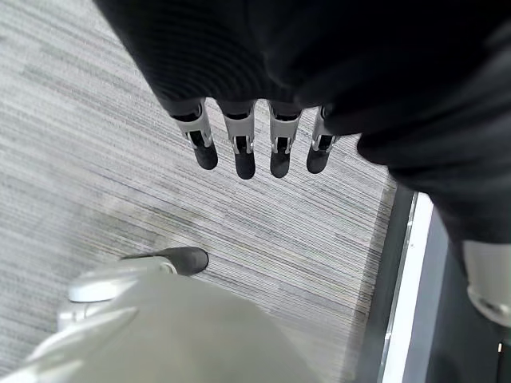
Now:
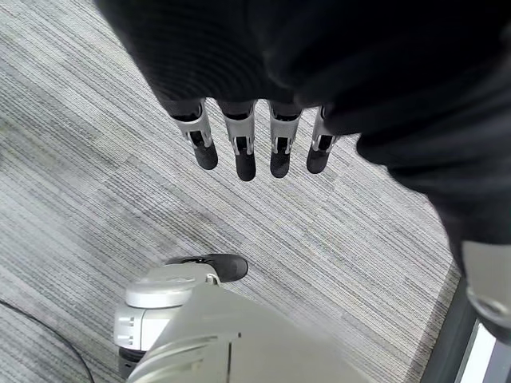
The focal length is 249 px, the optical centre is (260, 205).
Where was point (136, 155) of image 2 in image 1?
[1, 170]
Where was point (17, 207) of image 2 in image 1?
out of view
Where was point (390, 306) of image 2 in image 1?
[326, 265]
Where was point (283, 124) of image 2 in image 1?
on the gripper
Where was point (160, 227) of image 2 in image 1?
[50, 246]
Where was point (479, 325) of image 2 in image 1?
[406, 263]
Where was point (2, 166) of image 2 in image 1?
out of view
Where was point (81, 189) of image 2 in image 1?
out of view
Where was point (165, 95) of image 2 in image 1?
on the gripper
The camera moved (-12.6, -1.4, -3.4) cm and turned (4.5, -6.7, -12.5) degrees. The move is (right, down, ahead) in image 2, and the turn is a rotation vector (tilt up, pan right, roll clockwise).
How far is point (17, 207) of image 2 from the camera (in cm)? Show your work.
Match in image 1: out of view, so can't triangulate
Depth ≈ 48.4 cm
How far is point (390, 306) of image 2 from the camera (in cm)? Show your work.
Match in image 1: (326, 265)
Lens distortion: small
Without the rotation = (326, 265) rotated by (-4.5, 6.7, 12.5) degrees = (342, 306)
Shift in x = 342 − 390 = -48 px
Pixels from centre = 342 − 260 = 82 px
Depth = (focal length × move right − pixels from centre × move ahead) / shift = (249 × (-12.6) − 82 × (-3.4)) / (-48) = (-3137.4 − (-278.8)) / (-48) = -2858.6 / (-48) = 59.6 cm
